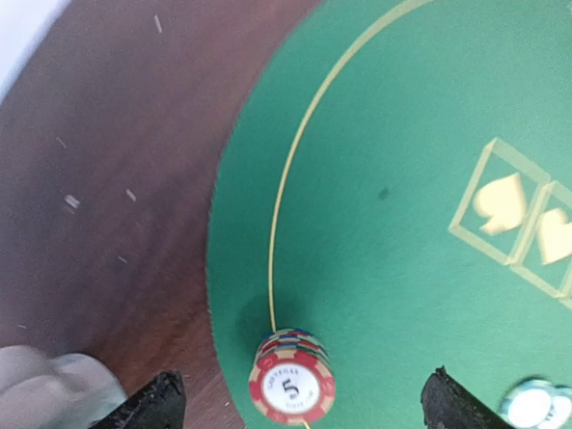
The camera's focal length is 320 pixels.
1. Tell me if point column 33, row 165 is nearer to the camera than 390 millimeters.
Yes.
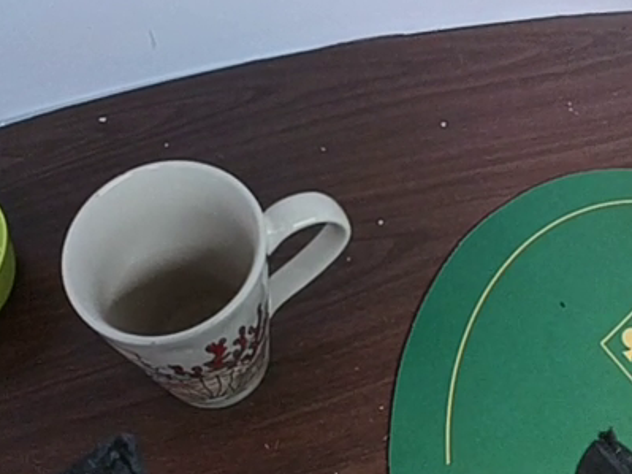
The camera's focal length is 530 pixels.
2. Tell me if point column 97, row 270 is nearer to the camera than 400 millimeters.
Yes.
